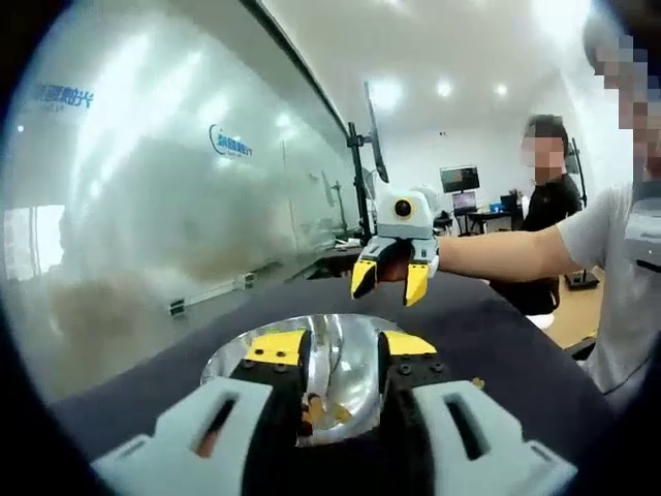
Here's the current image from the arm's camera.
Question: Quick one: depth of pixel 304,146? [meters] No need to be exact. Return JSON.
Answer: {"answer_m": 1.4}

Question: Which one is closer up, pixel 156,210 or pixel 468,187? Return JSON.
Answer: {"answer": "pixel 156,210"}

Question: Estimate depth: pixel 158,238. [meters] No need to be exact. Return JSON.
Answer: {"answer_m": 0.4}

